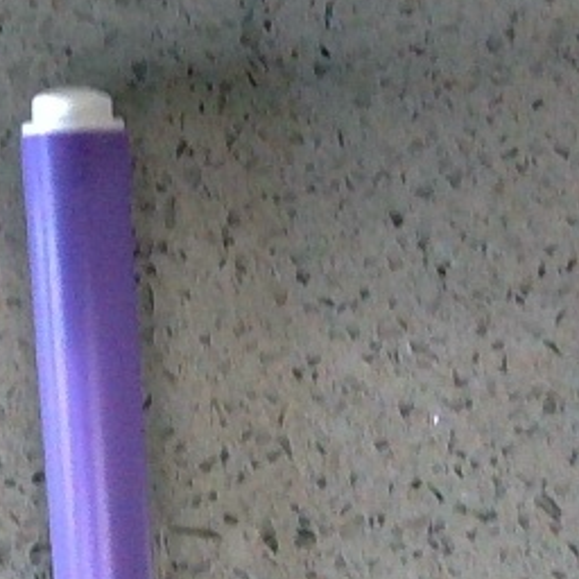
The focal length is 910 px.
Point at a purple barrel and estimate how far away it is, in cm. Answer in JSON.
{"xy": [89, 453], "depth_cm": 13.3}
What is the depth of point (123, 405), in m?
0.135
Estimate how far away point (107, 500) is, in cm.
13.4
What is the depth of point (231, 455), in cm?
14.5
